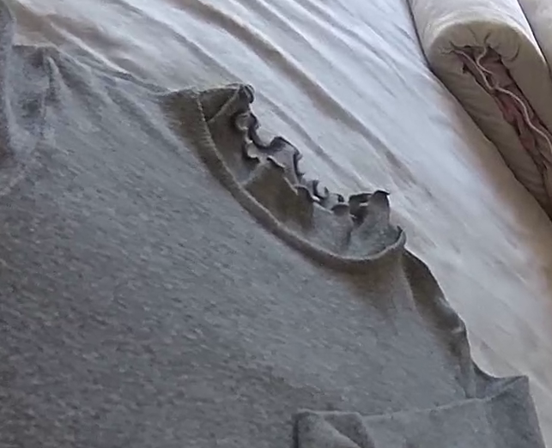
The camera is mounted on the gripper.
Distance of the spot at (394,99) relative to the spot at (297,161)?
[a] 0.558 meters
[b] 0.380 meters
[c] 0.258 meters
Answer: c
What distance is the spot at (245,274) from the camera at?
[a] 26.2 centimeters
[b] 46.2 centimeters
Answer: a
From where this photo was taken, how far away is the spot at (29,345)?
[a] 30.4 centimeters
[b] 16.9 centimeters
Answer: b
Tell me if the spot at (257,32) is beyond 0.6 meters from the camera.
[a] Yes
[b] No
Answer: b
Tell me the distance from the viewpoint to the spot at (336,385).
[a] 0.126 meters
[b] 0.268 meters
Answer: b
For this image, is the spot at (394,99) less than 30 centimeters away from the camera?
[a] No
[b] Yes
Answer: a
